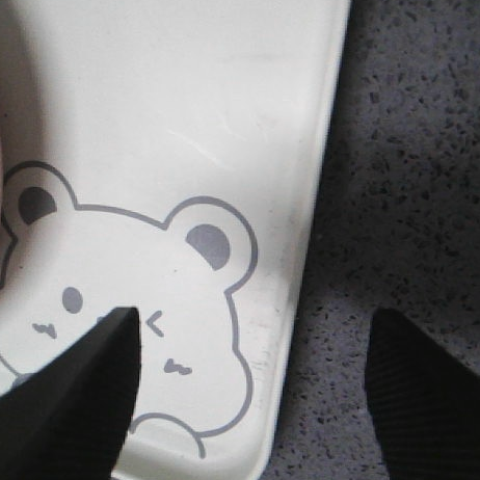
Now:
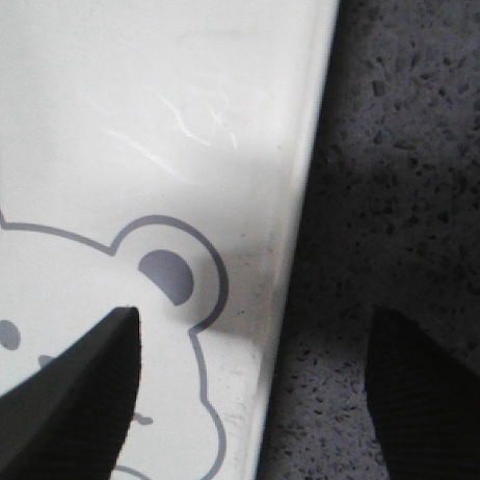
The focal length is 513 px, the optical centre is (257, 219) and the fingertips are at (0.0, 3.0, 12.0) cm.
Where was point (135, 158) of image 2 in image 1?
[187, 151]
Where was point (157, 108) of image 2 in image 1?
[206, 112]
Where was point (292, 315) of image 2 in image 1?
[308, 277]
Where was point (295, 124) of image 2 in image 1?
[313, 123]
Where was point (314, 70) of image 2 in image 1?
[327, 82]
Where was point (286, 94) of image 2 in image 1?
[305, 102]
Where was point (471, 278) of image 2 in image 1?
[447, 243]
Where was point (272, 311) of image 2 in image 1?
[293, 273]
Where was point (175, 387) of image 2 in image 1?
[211, 339]
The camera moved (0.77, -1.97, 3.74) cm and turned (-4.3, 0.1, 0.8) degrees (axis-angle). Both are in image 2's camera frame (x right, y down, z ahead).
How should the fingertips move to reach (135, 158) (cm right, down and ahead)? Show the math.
Same point in image 1: (187, 151)
Lens distortion: small
With the camera's turn undone = (187, 151) rotated by (4.3, -0.1, -0.8) degrees = (184, 112)
Parallax in x = 184 - 135 = 49 px
Pixels from centre = 184 - 257 = -73 px
Depth = (focal length × move right - pixels from centre × move ahead) / parallax = (513 × 0.77 - (-73) × 3.74) / 49 = (395.01 - (-273.02)) / 49 = 668.03 / 49 = 13.6 cm
Right of the camera = (x - centre x) × depth / focal length = (135 - 257) × 13.6 / 513 = -3.2 cm
Down from the camera = (y - centre y) × depth / focal length = (158 - 219) × 13.6 / 513 = -1.6 cm
From the fingertips = (right, down, depth) - fingertips = (-3.2, -1.6, 13.6) - (0.0, 3.0, 12.0) = (-3.2, -4.6, 1.6) cm
Is that point where the fingertips would close? no
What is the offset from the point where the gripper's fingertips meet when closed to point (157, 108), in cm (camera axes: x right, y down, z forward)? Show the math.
Same point in image 1: (206, 112)
Lens distortion: small
With the camera's turn undone = (206, 112) rotated by (4.3, -0.1, -0.8) degrees = (202, 72)
Parallax in x = 202 - 157 = 45 px
Pixels from centre = 202 - 257 = -55 px
Depth = (focal length × move right - pixels from centre × move ahead) / parallax = (513 × 0.77 - (-55) × 3.74) / 45 = (395.01 - (-205.7)) / 45 = 600.71 / 45 = 13.3 cm
Right of the camera = (x - centre x) × depth / focal length = (157 - 257) × 13.3 / 513 = -2.6 cm
Down from the camera = (y - centre y) × depth / focal length = (108 - 219) × 13.3 / 513 = -2.9 cm
From the fingertips = (right, down, depth) - fingertips = (-2.6, -2.9, 13.3) - (0.0, 3.0, 12.0) = (-2.6, -5.9, 1.3) cm
Is that point where the fingertips would close? no
